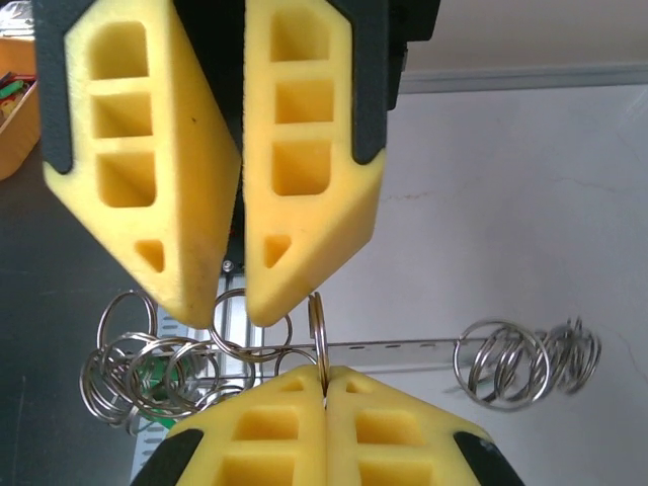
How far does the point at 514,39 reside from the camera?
0.68m

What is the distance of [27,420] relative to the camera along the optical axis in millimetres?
419

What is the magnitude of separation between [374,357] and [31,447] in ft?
1.21

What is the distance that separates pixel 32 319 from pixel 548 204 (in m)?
0.67

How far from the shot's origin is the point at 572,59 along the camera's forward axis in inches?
28.14

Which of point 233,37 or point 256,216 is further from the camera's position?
point 233,37

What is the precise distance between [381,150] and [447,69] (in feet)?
2.45

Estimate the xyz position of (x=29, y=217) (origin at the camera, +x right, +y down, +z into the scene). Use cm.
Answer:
(-40.0, -3.5, 54.0)

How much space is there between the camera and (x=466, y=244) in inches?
20.01

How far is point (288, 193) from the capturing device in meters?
0.08

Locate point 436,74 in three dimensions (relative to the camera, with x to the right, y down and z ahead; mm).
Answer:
(200, -293, 688)

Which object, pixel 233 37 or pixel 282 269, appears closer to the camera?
pixel 282 269

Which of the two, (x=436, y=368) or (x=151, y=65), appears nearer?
(x=151, y=65)

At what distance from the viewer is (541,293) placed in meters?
0.48

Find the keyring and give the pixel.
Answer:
[319, 328]

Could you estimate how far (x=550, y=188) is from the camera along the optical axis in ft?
1.79

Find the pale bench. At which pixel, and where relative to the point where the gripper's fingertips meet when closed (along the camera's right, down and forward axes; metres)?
(527, 203), offset (0.277, -0.088, 0.443)

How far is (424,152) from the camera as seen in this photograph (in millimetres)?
581

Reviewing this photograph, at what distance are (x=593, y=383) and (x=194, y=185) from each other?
49.8 centimetres
